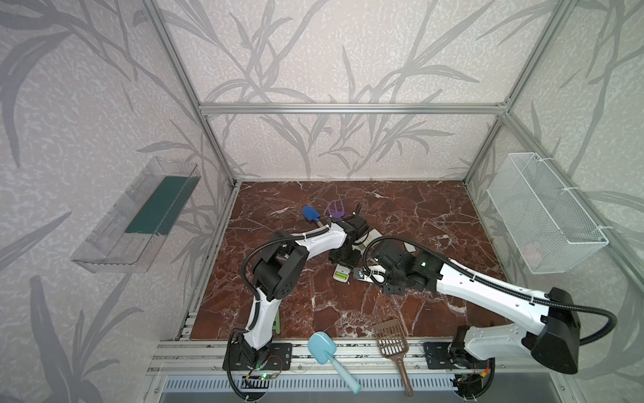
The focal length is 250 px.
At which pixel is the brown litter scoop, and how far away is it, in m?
(391, 338), 0.793 m
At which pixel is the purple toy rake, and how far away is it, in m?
(336, 213), 1.118 m
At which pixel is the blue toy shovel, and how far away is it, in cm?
(311, 214), 111.1 cm
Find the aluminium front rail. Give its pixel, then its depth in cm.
(188, 356), 77.3 cm
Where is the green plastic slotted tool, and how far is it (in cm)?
(277, 327), 81.0 cm
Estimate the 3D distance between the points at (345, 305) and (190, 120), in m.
0.907
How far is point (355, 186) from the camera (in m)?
1.230
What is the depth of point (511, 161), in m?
0.793
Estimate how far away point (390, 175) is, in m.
1.276
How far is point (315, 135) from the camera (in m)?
1.100
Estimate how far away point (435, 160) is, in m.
1.217
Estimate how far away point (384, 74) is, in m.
0.901
